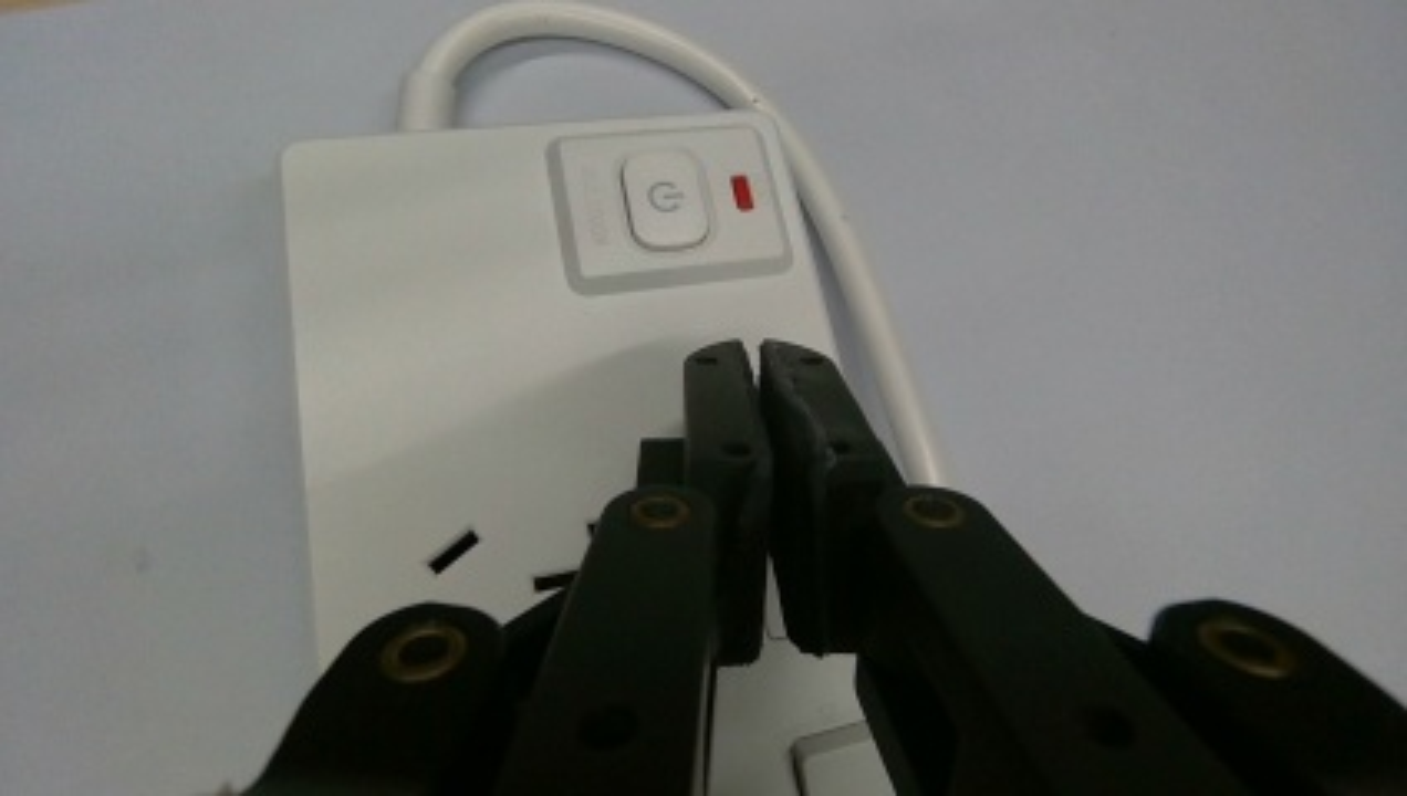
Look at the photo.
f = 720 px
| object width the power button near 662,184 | 1.3 centimeters |
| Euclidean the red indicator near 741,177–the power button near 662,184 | 1.4 centimeters |
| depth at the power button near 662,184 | 12.2 centimeters |
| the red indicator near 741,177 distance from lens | 12.5 centimeters |
